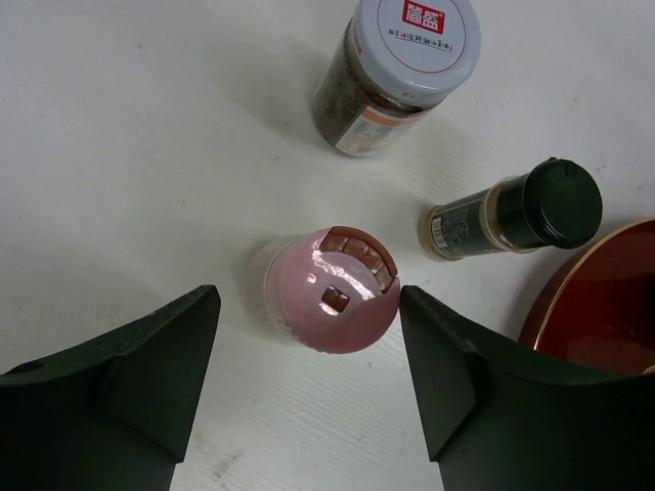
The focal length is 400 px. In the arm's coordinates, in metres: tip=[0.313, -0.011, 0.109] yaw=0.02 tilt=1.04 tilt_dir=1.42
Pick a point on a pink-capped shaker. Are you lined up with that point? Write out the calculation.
Pink-capped shaker: at (330, 289)
Where the gripper would land if lowered vertically: (307, 295)
Error right in the image ≈ 0.006 m
Error up in the image ≈ 0.002 m
Image right, in the arm's axes = (cos(yaw), sin(yaw)) = (cos(0.02), sin(0.02)) = (1.000, 0.020)
Image up, in the arm's axes = (-sin(yaw), cos(yaw)) = (-0.020, 1.000)
Move = error right * image right + error up * image up = 0.006 * (1.000, 0.020) + 0.002 * (-0.020, 1.000) = (0.006, 0.002) m
Target = tip + move = (0.313, -0.011) + (0.006, 0.002) = (0.319, -0.009) m
Distance to move = sqrt(0.006^2 + 0.002^2) = 0.006 m
Lined up (within 0.02 m)? 0.006 < 0.02, so yes
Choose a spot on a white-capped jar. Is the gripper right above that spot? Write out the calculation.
White-capped jar: at (409, 61)
Where the gripper would land if lowered vertically: (307, 295)
Error right in the image ≈ 0.045 m
Error up in the image ≈ 0.102 m
Image right, in the arm's axes = (cos(yaw), sin(yaw)) = (cos(0.02), sin(0.02)) = (1.000, 0.020)
Image up, in the arm's axes = (-sin(yaw), cos(yaw)) = (-0.020, 1.000)
Move = error right * image right + error up * image up = 0.045 * (1.000, 0.020) + 0.102 * (-0.020, 1.000) = (0.043, 0.103) m
Target = tip + move = (0.313, -0.011) + (0.043, 0.103) = (0.356, 0.092) m
Distance to move = sqrt(0.043^2 + 0.103^2) = 0.112 m
Lined up (within 0.02 m)? 0.112 >= 0.02, so no
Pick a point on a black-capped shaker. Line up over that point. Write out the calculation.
Black-capped shaker: at (512, 215)
Where the gripper would land if lowered vertically: (307, 295)
Error right in the image ≈ 0.099 m
Error up in the image ≈ 0.038 m
Image right, in the arm's axes = (cos(yaw), sin(yaw)) = (cos(0.02), sin(0.02)) = (1.000, 0.020)
Image up, in the arm's axes = (-sin(yaw), cos(yaw)) = (-0.020, 1.000)
Move = error right * image right + error up * image up = 0.099 * (1.000, 0.020) + 0.038 * (-0.020, 1.000) = (0.098, 0.040) m
Target = tip + move = (0.313, -0.011) + (0.098, 0.040) = (0.411, 0.029) m
Distance to move = sqrt(0.098^2 + 0.040^2) = 0.106 m
Lined up to begin with (within 0.02 m)? 0.106 >= 0.02, so no
